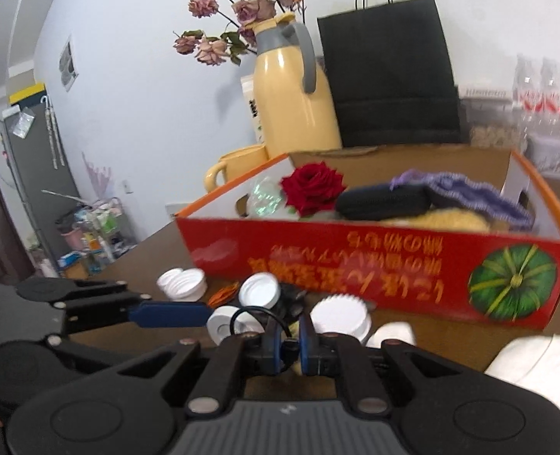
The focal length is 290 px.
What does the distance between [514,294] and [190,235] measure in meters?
0.27

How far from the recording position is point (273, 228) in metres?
0.20

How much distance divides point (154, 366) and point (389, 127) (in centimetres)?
55.5

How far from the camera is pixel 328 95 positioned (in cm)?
46.8

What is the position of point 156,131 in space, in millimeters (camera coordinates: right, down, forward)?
(-531, -423, 1113)

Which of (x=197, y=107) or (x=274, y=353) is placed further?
(x=197, y=107)

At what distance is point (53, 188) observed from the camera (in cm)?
197.4

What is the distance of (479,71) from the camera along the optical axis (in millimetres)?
425

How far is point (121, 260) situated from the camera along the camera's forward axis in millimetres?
415

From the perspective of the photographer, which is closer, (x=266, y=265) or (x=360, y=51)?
(x=266, y=265)

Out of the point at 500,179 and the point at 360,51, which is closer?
the point at 500,179

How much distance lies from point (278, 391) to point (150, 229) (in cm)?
159.1

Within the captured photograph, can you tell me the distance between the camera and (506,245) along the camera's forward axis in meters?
0.12

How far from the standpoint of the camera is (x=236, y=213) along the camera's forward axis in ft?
1.11

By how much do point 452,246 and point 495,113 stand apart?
402 mm

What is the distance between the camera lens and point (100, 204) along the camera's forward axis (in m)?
1.64

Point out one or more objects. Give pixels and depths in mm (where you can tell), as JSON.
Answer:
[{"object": "dark pouch", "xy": [383, 203], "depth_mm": 192}, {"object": "yellow thermos", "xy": [292, 95], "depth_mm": 443}, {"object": "round white cable reel", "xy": [223, 322]}, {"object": "red cardboard box", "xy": [366, 268], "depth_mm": 179}]

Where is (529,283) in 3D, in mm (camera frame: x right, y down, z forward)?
(145, 29, 118)
